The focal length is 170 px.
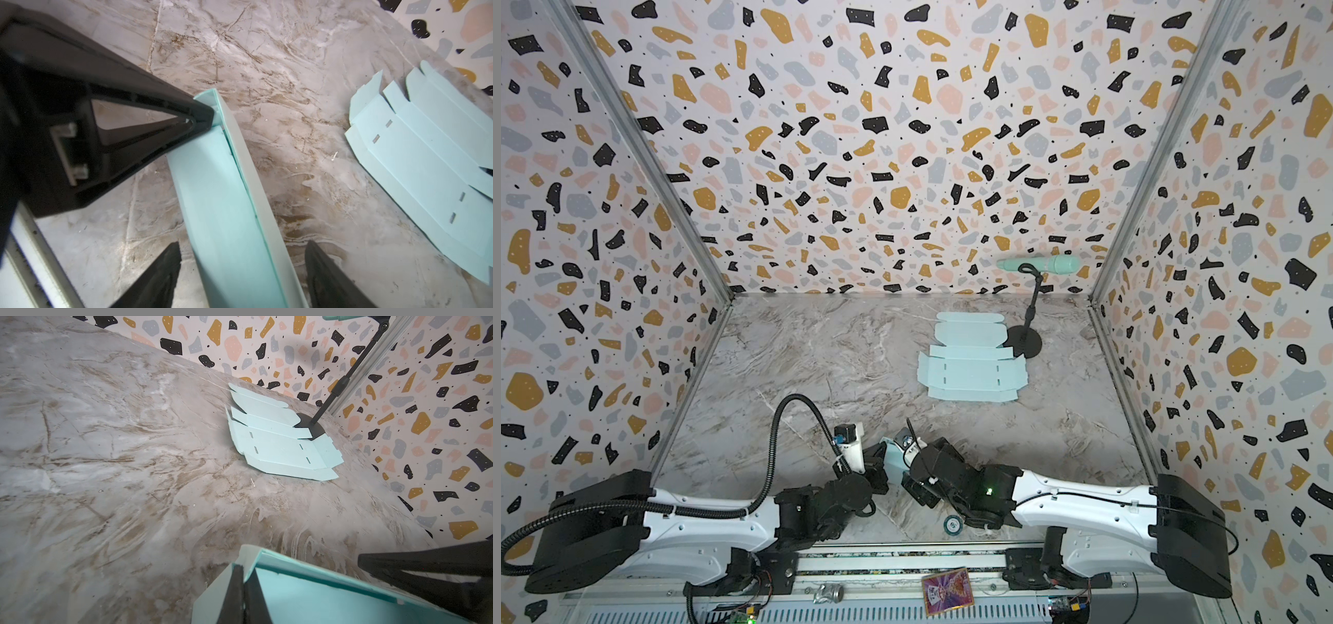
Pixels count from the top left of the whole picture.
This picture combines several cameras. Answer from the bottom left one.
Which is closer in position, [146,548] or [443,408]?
[146,548]

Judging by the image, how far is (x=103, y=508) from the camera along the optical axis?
0.185 meters

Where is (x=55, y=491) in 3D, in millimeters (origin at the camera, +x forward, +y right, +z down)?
(177, -192, 13)

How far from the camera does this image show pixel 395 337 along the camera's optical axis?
1.951ft

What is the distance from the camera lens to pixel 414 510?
1.743ft

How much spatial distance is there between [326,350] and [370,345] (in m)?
0.260

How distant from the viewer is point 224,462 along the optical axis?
30.1 cm

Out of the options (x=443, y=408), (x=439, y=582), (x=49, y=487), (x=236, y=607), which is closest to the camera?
(x=236, y=607)

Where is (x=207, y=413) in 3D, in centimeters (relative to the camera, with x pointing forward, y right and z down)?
(36.8, -7.6, -12.8)

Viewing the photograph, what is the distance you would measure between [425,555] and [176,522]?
0.217 m

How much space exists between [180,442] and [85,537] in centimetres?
17.0

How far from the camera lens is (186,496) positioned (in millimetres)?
232

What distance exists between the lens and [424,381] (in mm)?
535

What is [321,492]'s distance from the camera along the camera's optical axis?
364mm

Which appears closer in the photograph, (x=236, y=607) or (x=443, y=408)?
(x=236, y=607)

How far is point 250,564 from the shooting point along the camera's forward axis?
0.287 ft

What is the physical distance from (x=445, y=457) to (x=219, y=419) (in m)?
0.632
